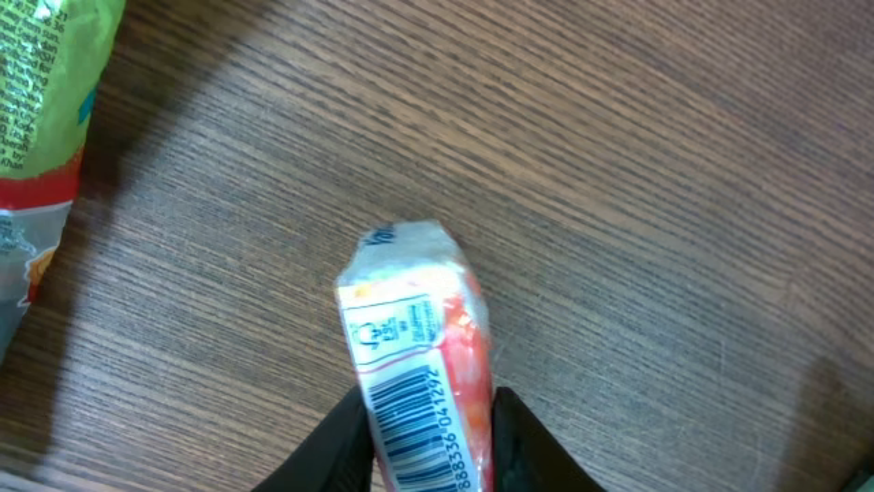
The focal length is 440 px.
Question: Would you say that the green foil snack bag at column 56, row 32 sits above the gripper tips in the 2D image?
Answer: Yes.

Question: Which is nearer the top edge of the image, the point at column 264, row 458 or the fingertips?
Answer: The fingertips.

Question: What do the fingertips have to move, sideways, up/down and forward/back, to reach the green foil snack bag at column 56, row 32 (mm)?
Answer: Left 77 mm / up 73 mm / forward 28 mm.

